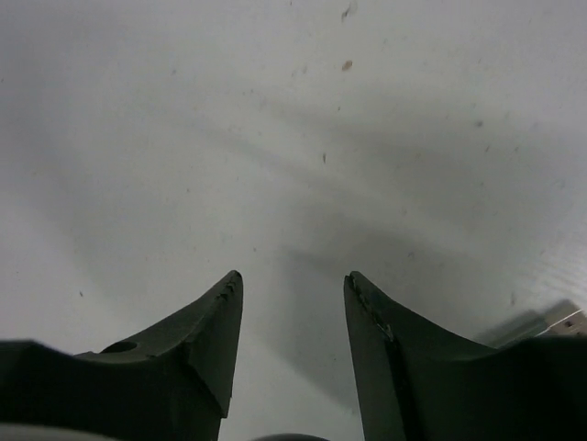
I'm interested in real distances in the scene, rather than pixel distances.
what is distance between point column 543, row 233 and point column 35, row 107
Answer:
42.1 centimetres
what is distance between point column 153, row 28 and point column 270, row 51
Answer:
10.9 centimetres
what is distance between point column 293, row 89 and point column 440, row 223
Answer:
10.5 centimetres
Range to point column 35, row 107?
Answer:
34.4 centimetres
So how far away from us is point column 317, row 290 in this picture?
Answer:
18.9 centimetres
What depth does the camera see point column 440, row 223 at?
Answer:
15.8 centimetres
